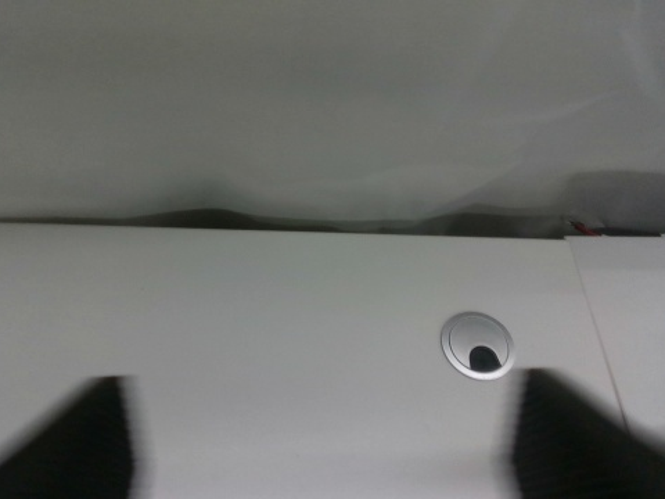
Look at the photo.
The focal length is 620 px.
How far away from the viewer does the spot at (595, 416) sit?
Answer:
97mm
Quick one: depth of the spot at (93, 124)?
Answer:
411mm
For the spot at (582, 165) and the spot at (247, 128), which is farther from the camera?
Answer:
the spot at (582, 165)
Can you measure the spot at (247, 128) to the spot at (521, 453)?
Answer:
360mm
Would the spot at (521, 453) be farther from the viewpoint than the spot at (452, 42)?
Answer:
no
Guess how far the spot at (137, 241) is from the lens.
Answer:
481mm
